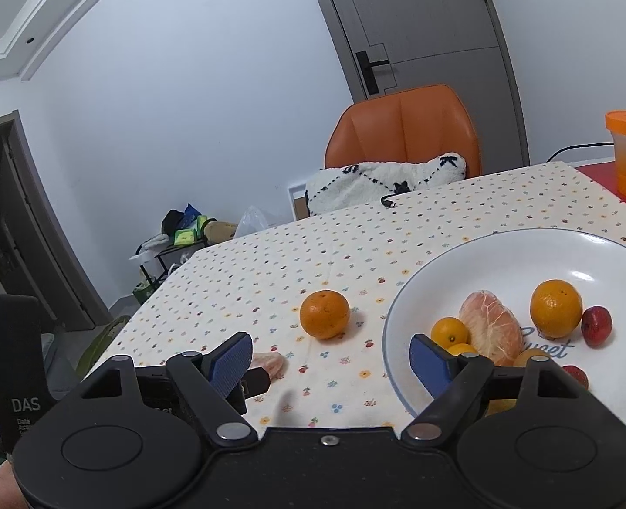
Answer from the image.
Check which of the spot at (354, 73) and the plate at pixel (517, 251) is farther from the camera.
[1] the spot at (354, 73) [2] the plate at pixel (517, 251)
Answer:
1
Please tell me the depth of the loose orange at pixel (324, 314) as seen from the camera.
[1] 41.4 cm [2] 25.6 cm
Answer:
2
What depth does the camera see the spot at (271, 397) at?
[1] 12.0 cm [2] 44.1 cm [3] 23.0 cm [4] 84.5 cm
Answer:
3
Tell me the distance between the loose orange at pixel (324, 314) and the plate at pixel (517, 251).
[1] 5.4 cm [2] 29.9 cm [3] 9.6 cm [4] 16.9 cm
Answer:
4
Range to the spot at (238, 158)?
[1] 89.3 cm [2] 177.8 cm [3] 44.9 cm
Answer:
2
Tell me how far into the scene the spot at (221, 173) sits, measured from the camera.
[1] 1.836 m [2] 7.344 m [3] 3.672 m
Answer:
1
